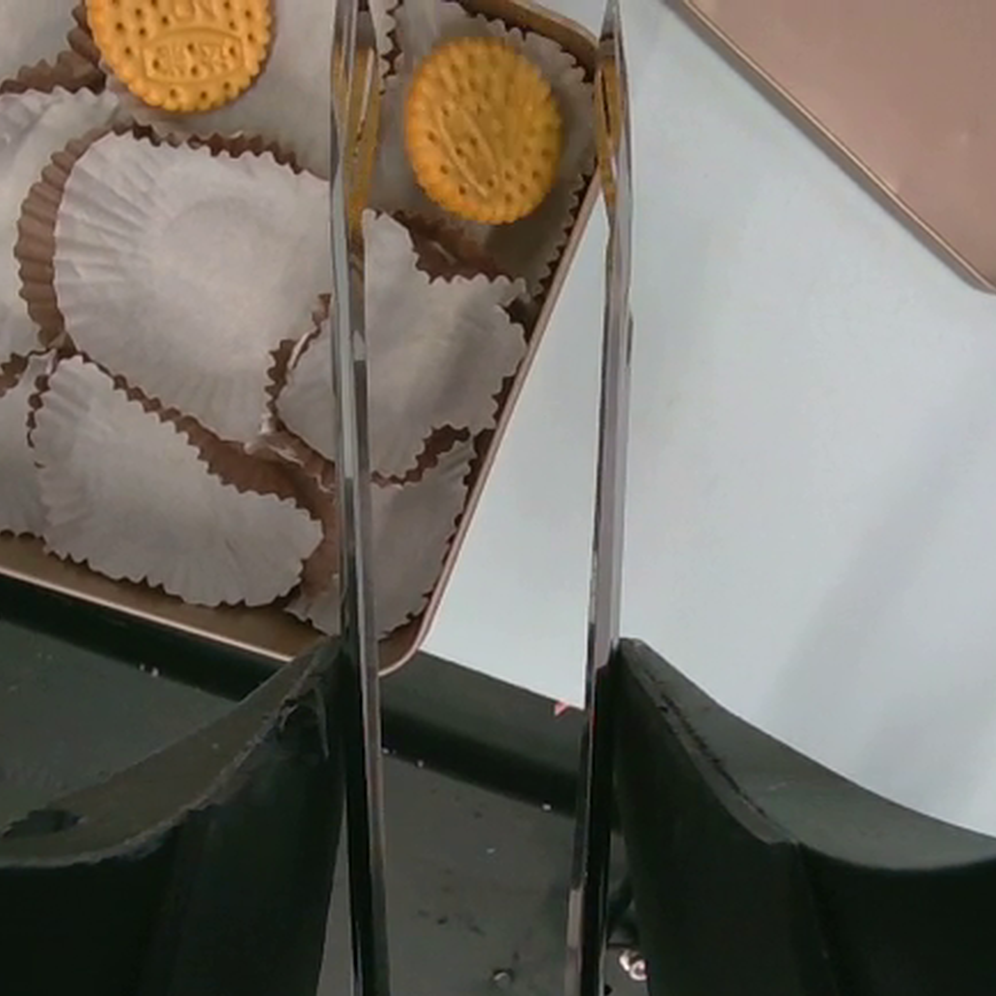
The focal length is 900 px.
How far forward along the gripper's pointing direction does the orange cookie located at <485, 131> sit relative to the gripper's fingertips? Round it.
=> 17 cm
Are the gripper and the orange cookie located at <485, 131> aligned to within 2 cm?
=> Yes
